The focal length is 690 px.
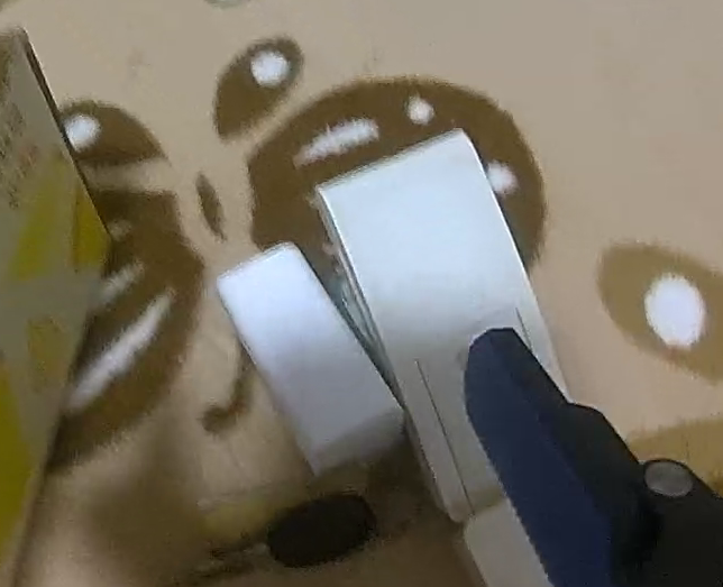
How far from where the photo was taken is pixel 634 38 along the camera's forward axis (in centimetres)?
30.2

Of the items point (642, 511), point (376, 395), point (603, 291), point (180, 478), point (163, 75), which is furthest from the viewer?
point (163, 75)

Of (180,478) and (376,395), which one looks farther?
(180,478)

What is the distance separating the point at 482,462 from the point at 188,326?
0.370ft

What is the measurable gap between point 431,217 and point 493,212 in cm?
1.9

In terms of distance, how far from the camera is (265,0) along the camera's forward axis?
31.9cm

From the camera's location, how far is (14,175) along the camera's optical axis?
17.1 cm

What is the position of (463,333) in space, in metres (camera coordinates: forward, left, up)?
(0.195, -0.029, -0.012)

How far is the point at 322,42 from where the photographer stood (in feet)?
0.984

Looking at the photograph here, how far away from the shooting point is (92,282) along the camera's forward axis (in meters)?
0.239

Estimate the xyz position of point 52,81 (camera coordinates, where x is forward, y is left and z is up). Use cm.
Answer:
(29.5, 14.7, 9.9)

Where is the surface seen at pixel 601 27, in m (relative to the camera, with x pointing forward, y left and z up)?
(0.306, -0.121, 0.121)

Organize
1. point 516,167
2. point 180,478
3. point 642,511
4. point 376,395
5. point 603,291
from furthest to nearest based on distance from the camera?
1. point 516,167
2. point 603,291
3. point 180,478
4. point 376,395
5. point 642,511

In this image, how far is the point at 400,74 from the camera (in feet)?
0.951

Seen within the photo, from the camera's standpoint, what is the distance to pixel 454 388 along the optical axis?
0.195 meters

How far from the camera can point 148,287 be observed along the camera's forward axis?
0.248 meters

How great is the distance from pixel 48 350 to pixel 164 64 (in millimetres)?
154

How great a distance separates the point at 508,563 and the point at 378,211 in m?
0.106

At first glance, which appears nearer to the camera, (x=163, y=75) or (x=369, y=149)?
(x=369, y=149)

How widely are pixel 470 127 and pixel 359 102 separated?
4.8cm

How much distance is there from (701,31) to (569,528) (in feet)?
1.010

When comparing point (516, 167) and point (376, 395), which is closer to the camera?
point (376, 395)

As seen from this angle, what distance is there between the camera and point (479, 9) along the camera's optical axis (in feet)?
1.024
